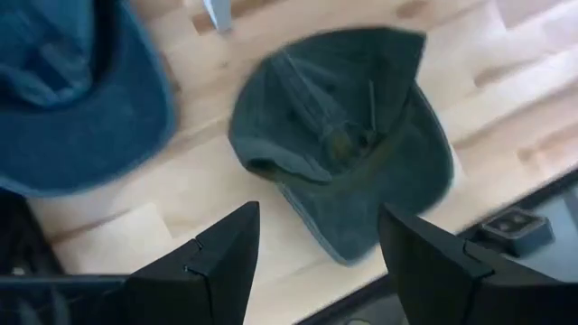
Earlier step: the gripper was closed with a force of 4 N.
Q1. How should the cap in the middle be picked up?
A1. Pinch a fold of the fabric or the edge of the brim gently and lift it slowly.

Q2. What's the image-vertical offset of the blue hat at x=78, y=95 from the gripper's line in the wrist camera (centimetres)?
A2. 2.5 centimetres up relative to the gripper axis.

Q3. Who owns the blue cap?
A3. Can't tell from the photo.

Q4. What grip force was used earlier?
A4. The gripper was closed with a force of 4 N.

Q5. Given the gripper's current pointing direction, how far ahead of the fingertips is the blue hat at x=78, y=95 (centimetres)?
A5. About 17.4 centimetres, forward only.

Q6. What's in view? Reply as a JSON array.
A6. ["dark green cap", "blue cap", "light wooden surface", "black gripper fingers"]

